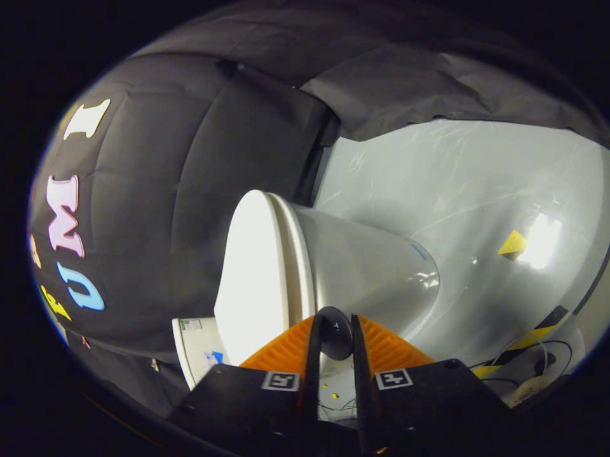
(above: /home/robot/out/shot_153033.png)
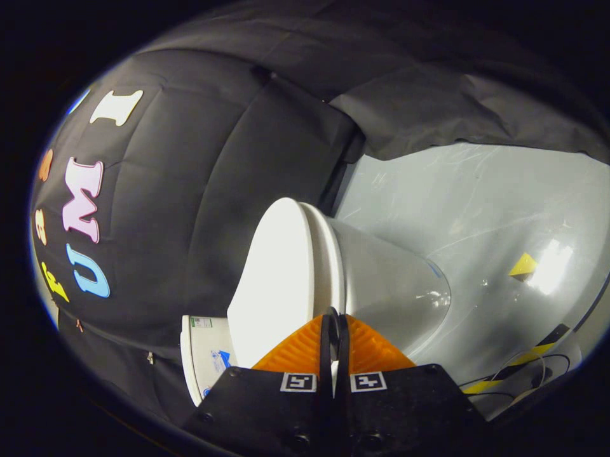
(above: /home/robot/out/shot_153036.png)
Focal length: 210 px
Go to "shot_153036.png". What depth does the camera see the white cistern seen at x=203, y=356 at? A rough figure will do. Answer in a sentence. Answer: I'd estimate 387 mm.
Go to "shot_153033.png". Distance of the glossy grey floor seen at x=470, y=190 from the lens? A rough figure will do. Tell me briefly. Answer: 340 mm or so.
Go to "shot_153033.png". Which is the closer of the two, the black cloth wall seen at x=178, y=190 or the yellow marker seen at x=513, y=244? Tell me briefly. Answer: Going with the yellow marker.
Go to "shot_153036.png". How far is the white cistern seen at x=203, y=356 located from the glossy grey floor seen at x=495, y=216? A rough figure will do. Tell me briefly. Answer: approx 798 mm
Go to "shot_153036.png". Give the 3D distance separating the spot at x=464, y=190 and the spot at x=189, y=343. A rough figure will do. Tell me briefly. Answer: About 845 mm apart.
